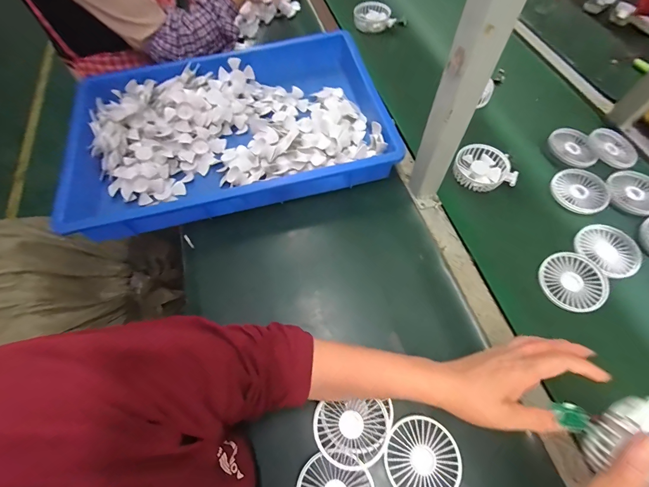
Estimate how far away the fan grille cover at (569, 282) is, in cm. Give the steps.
Opposite edges: (538, 282), (609, 282)
Actual span ≈ 10.5 cm
Span in pixels = 609 − 538 = 71 px
Focal length ≈ 310 px
Depth = focal length × actual span / span in pixels = 310 × 10.5 / 71 = 45.8 cm
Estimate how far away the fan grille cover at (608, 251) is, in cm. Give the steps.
Opposite edges: (581, 228), (637, 272)
Actual span ≈ 11.0 cm
Span in pixels = √((637 − 581)² + (272 − 228)²) = 71 px
Depth = focal length × actual span / span in pixels = 310 × 11.0 / 71 = 48.0 cm
